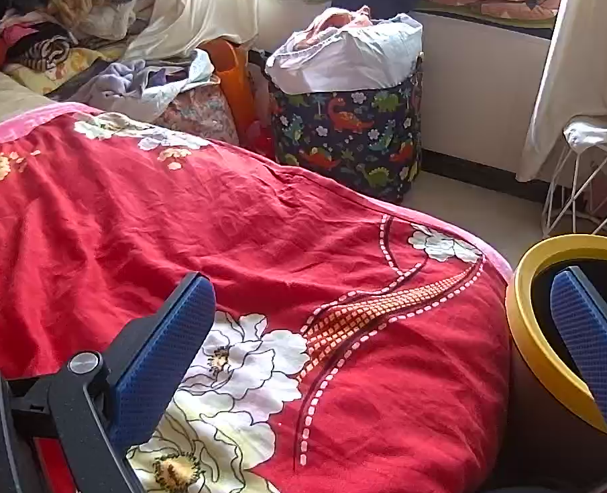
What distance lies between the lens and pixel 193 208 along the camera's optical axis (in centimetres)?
42.1

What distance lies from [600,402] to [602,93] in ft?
4.456

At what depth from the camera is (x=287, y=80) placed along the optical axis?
1158 mm

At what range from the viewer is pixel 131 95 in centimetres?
119.9

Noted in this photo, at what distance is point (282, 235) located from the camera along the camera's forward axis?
1.336ft

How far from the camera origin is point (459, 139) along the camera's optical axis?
146.7cm

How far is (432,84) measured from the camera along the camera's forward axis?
1.394m

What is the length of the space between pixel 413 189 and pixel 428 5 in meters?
0.700

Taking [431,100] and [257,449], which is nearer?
[257,449]

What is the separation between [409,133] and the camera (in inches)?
49.89

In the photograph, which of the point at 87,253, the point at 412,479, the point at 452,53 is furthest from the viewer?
the point at 452,53

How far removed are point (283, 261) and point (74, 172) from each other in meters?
0.314

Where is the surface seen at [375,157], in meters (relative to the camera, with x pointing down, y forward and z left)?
(-0.276, 1.245, -0.221)

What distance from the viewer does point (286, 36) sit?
1608 millimetres

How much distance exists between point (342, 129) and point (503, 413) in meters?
1.037

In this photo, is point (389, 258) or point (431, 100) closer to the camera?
point (389, 258)

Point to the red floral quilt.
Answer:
(111, 222)

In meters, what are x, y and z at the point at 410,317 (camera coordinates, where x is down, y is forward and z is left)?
(0.058, 0.315, -0.082)
